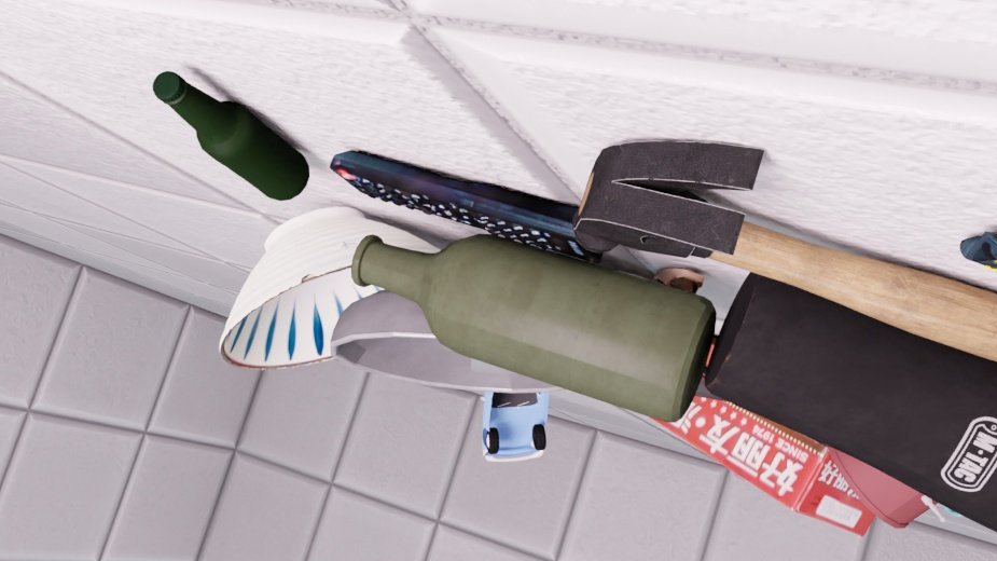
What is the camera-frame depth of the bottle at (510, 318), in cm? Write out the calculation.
Opposite edges: (354, 256), (706, 366)
True size across the view ≈ 20.8 cm
Size in the image = √((706 - 354)² + (366 - 256)²) = 369 px
Focal length ≈ 990 px
Depth = focal length · true size / size in the image = 990 · 20.8 / 369 = 55.8 cm
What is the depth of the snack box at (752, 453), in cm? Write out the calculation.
Opposite edges: (691, 405), (873, 519)
True size across the view ≈ 19.2 cm
Size in the image = √((873 - 691)² + (519 - 405)²) = 215 px
Depth = focal length · true size / size in the image = 990 · 19.2 / 215 = 88.4 cm
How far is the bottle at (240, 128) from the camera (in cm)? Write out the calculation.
Opposite edges: (157, 75), (303, 190)
True size across the view ≈ 9.9 cm
Size in the image = √((303 - 157)² + (190 - 75)²) = 186 px
Depth = focal length · true size / size in the image = 990 · 9.9 / 186 = 52.7 cm
